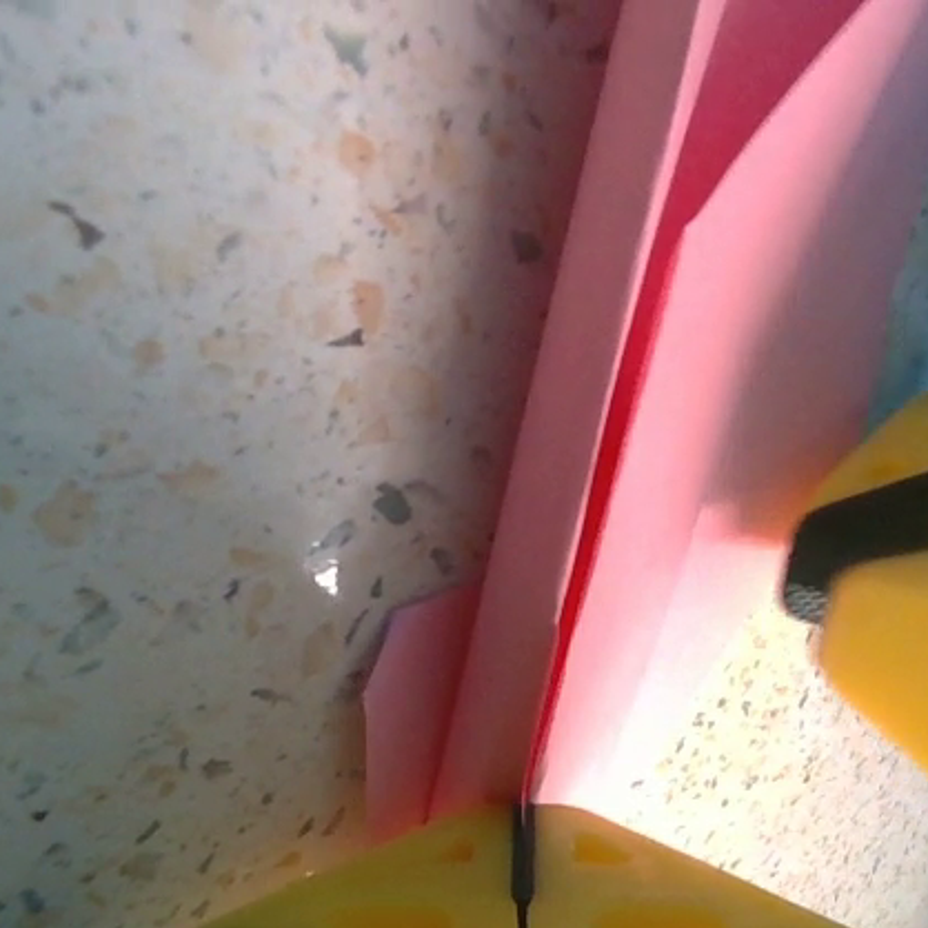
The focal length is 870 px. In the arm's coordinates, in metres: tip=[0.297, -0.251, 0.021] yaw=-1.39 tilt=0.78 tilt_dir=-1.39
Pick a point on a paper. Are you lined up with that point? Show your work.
Paper: at (767, 127)
Where the gripper would land, going straight down: (455, 793)
Error right in the picture ≈ 0.047 m
Error up in the picture ≈ 0.070 m
Picture right, in the arm's axes = (cos(yaw), sin(yaw)) = (cos(-1.39), sin(-1.39)) = (0.180, -0.984)
Picture up, in the arm's axes = (-sin(yaw), cos(yaw)) = (0.984, 0.180)
Move = error right × picture right + error up × picture up = 0.047 × (0.180, -0.984) + 0.070 × (0.984, 0.180) = (0.077, -0.034) m
Target = tip + move = (0.297, -0.251) + (0.077, -0.034) = (0.374, -0.285) m
Distance to move = √(0.077² + (-0.034)²) = 0.084 m
Lined up (within 0.02 m)? 0.084 ≥ 0.02, so no
